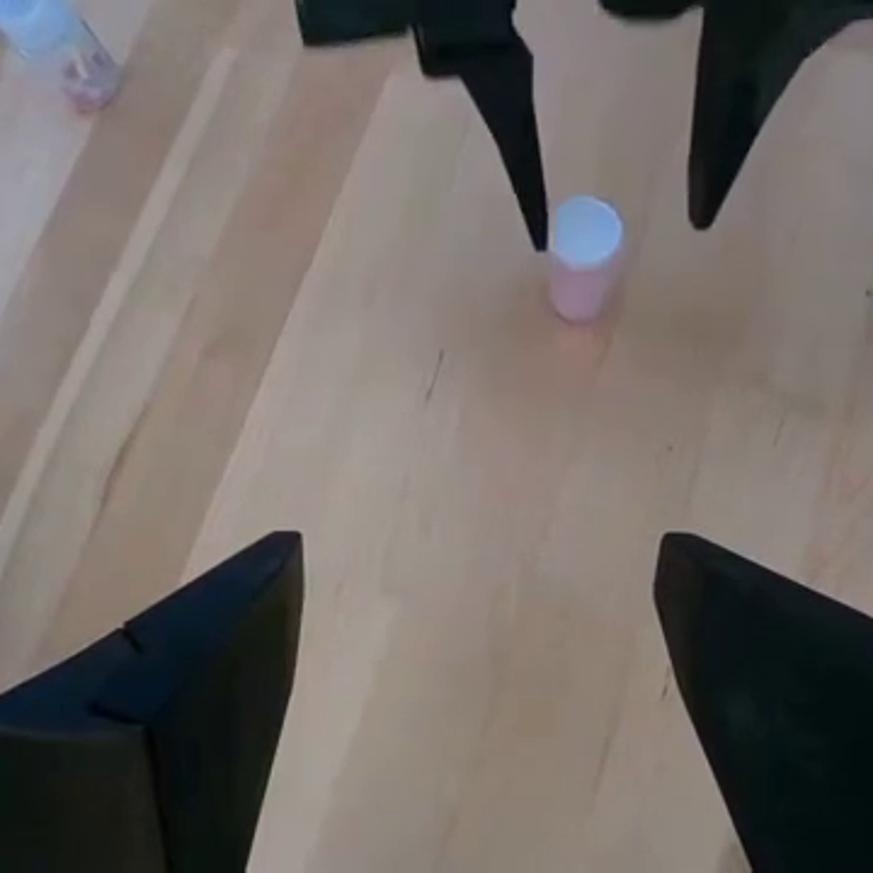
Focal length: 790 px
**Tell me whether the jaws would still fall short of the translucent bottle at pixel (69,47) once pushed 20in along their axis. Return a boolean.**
False

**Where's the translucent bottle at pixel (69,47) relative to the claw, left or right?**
Left.

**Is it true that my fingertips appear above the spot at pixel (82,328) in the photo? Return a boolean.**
False.

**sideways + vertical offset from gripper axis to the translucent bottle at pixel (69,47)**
Left by 6.8in / up by 4.2in.

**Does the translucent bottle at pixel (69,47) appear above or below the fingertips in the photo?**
Above.

